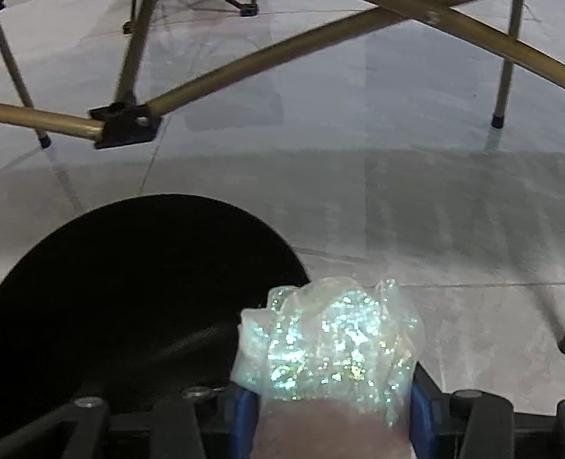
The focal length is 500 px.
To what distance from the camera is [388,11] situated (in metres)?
0.260

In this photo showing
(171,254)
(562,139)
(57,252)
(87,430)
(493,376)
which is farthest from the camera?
(562,139)

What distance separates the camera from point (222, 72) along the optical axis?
0.302m

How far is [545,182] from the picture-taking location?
679 millimetres

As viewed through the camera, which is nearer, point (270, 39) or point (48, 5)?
point (270, 39)

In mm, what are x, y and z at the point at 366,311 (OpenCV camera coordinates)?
(22, 22, 129)

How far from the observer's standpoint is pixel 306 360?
11.7cm

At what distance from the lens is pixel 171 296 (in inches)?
15.38

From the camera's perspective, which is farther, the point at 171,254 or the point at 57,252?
the point at 171,254

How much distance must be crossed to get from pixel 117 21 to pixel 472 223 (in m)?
1.105

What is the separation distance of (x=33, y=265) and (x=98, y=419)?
26.3cm

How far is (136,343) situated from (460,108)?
2.206ft

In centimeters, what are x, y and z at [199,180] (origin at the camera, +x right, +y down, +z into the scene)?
(-12.7, -7.5, 75.4)

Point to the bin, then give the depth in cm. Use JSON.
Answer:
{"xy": [98, 273], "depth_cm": 35.0}

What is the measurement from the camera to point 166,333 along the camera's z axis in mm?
417

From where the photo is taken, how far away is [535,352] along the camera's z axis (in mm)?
503

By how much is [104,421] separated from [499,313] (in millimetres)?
547

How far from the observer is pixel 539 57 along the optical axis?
24.9 centimetres
